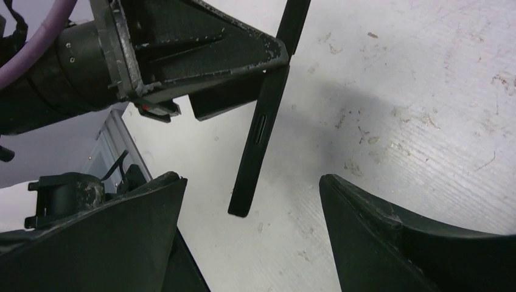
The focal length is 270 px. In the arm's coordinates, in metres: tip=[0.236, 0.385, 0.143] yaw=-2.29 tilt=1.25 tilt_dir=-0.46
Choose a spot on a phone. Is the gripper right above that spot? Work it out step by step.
Phone: at (258, 130)
Where the gripper would land: (250, 177)
Offset right in the image: about 0.009 m
Offset up in the image: about 0.025 m
Image right, in the arm's axes = (cos(yaw), sin(yaw)) = (cos(-2.29), sin(-2.29)) = (-0.659, -0.752)
Image up, in the arm's axes = (-sin(yaw), cos(yaw)) = (0.752, -0.659)
Move = offset right * image right + offset up * image up = 0.009 * (-0.659, -0.752) + 0.025 * (0.752, -0.659) = (0.013, -0.023) m
Goal = tip + move = (0.236, 0.385) + (0.013, -0.023) = (0.249, 0.362) m
Distance to move = sqrt(0.013^2 + (-0.023)^2) = 0.026 m
Lined up (within 0.02 m)? 0.026 >= 0.02, so no
